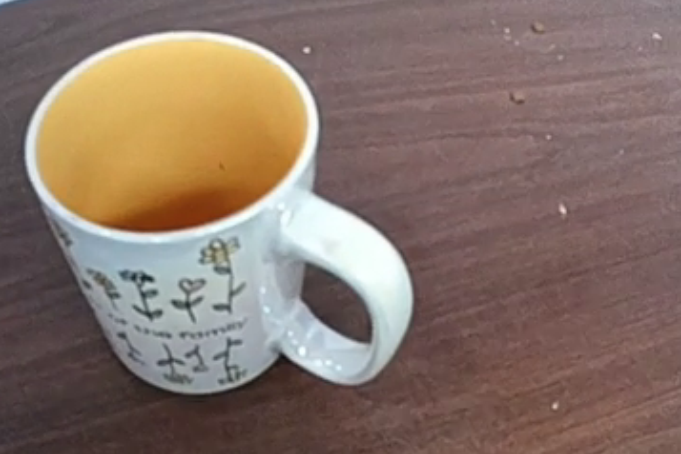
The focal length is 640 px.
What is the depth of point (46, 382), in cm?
27.4
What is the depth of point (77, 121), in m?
0.203
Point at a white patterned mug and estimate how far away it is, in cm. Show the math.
Location: (172, 145)
Endpoints: (122, 45), (281, 351)
Size in pixels = √((281 - 122)² + (351 - 45)²) = 345 px
True size ≈ 12.7 cm
Distance = focal length × true size / size in pixels = 640 × 12.7 / 345 = 23.6 cm
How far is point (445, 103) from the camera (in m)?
0.350
